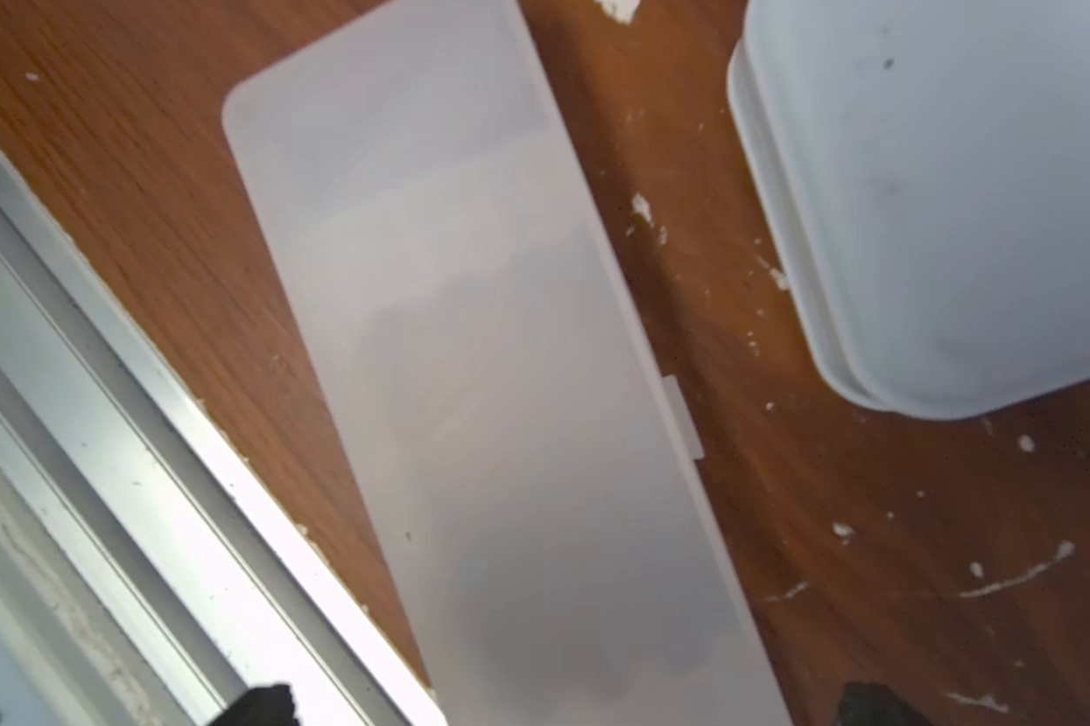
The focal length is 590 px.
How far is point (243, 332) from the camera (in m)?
0.160
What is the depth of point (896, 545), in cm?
13.9
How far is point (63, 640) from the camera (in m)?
0.165
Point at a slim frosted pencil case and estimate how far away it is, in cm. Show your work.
Position in the image: (493, 368)
Endpoints: (377, 540), (679, 427)
Size in the image = sqrt((679 - 377)^2 + (540 - 427)^2) = 322 px
Physical size ≈ 7.6 cm
Distance = focal length * physical size / size in the image = 590 * 7.6 / 322 = 13.9 cm
